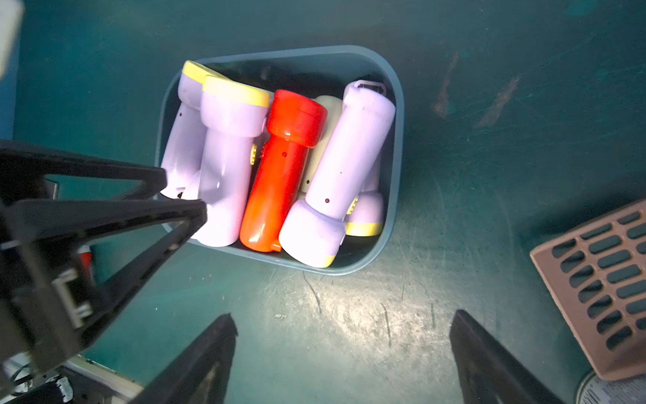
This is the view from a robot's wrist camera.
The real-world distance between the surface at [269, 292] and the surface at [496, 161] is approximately 10.1 inches.
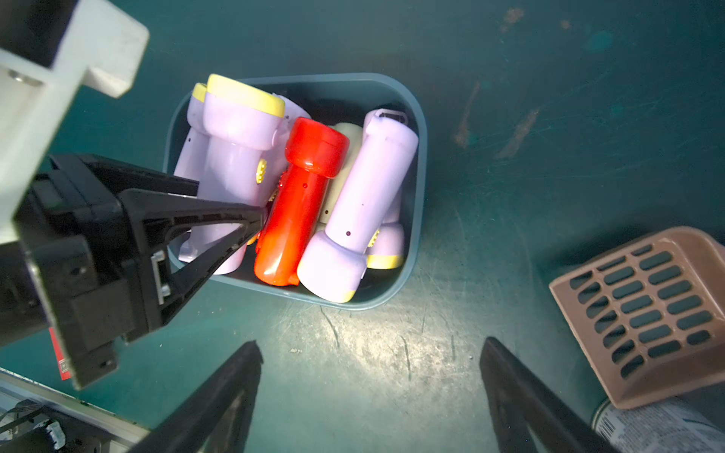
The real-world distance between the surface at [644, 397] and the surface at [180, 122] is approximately 16.8 inches.
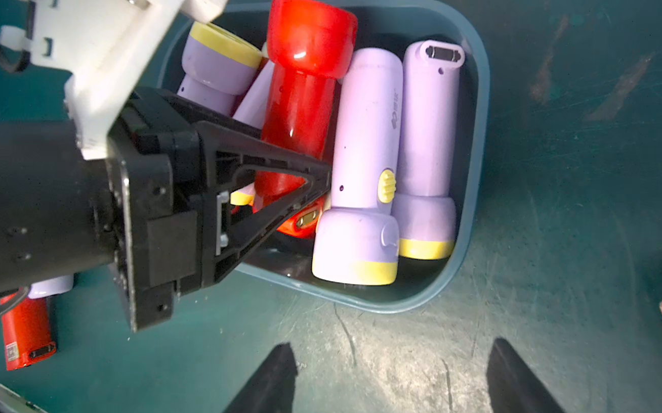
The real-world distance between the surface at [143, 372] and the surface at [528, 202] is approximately 14.5 inches.
